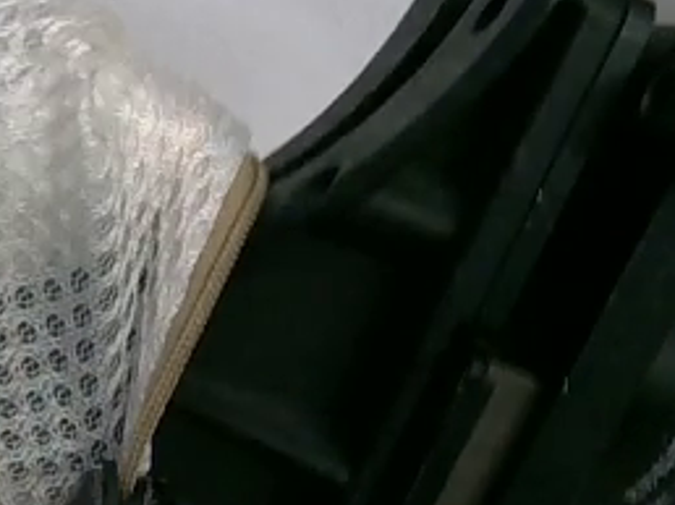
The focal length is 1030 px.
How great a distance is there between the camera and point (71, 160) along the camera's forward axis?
147 millimetres

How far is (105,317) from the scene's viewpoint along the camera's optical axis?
14.8 centimetres

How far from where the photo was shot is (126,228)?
0.15 m

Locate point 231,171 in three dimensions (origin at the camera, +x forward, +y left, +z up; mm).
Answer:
(149, 15, 12)

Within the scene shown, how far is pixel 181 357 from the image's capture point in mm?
147

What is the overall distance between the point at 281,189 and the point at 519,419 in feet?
0.16

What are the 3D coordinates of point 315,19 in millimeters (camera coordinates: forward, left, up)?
(481, 12, 104)

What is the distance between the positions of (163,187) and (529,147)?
5.0 centimetres

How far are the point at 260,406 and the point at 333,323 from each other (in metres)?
0.02

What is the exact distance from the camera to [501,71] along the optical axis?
0.15 m

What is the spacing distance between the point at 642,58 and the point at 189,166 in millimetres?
62

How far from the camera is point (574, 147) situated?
14.6 cm

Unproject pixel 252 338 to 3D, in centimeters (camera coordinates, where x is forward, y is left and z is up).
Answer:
(15.3, 1.3, -1.3)

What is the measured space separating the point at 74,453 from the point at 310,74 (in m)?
0.34

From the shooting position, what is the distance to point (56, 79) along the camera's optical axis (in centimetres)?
14.7

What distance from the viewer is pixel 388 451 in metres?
0.15

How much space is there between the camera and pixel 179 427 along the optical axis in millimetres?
153

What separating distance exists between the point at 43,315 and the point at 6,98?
0.03m
